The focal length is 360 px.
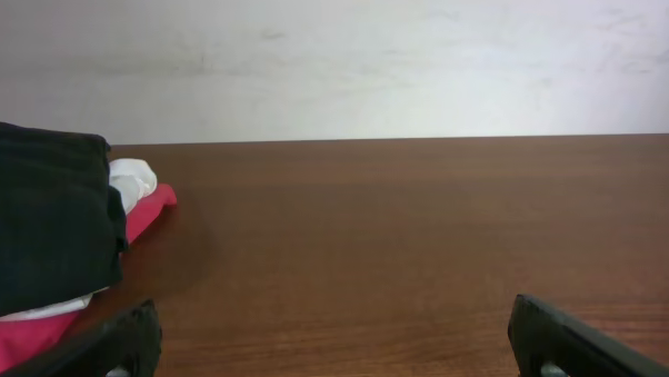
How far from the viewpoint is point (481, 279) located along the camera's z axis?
34.2cm

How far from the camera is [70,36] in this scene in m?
0.52

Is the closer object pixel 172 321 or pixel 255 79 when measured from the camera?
pixel 172 321

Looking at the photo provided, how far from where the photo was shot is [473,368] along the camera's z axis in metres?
0.26

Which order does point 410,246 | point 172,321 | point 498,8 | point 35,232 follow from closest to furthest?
point 35,232
point 172,321
point 410,246
point 498,8

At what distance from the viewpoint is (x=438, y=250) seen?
1.243 ft

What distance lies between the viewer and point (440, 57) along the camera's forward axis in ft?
1.87

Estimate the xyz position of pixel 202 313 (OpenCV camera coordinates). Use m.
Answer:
(-0.112, 0.106, 0.308)

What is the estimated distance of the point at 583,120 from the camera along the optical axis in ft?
2.11

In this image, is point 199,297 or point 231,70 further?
point 231,70

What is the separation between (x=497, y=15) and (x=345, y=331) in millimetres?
518

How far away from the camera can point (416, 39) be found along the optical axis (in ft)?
1.82

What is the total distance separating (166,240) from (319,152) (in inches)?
10.84

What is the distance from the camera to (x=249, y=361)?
0.27 metres

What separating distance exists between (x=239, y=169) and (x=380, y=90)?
10.21 inches

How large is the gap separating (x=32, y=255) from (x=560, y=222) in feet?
1.67

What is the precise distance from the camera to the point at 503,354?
0.27 meters

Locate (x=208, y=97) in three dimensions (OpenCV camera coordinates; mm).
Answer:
(-201, -145, 576)

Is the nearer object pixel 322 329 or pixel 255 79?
pixel 322 329

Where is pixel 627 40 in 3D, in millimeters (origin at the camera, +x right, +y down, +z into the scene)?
(478, -241, 577)

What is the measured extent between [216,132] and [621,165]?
0.65 metres

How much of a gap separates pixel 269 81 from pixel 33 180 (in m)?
0.35

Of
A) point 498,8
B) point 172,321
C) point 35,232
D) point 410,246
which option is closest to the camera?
point 35,232
